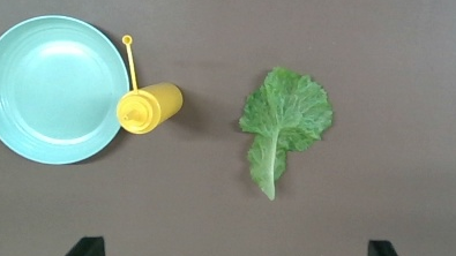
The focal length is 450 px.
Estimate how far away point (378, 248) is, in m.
0.139
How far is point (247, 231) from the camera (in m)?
0.626
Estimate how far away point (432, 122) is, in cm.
62.0
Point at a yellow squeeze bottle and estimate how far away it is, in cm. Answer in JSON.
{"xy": [143, 108], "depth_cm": 46.4}
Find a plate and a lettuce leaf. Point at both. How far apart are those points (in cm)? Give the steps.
Plate: at (53, 74), depth ≈ 60.3 cm
Lettuce leaf: at (289, 113), depth ≈ 60.1 cm
Offset in the image plane ≈ 32.4 cm
Depth offset = 60.3 - 60.1 = 0.2 cm
Straight-line distance = sqrt(offset in the image plane^2 + depth offset^2) = sqrt(32.4^2 + 0.2^2) = 32.4 cm
